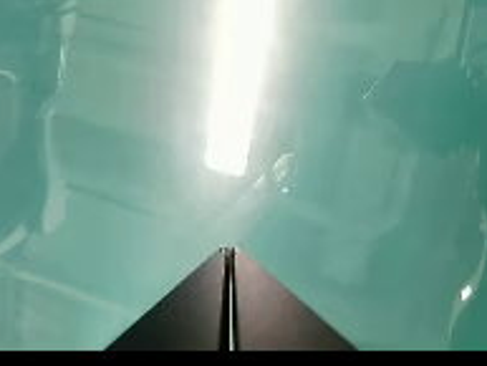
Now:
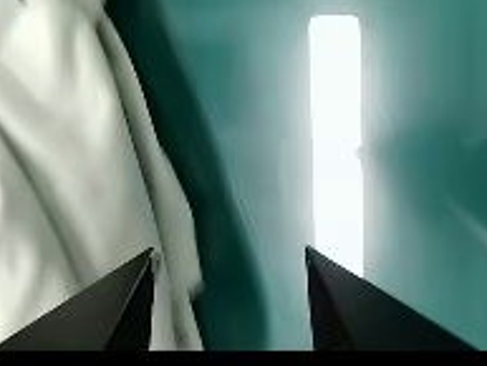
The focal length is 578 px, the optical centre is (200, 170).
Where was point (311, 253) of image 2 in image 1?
on the gripper
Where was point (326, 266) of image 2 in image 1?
on the gripper
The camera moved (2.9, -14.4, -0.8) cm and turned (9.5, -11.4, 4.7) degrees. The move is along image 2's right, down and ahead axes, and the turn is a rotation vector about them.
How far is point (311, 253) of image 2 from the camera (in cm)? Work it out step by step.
In image 1: it moves with the camera, so can't triangulate
Depth by eye ≈ 18.8 cm
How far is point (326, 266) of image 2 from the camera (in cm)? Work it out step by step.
In image 1: it moves with the camera, so can't triangulate
Depth by eye ≈ 17.5 cm
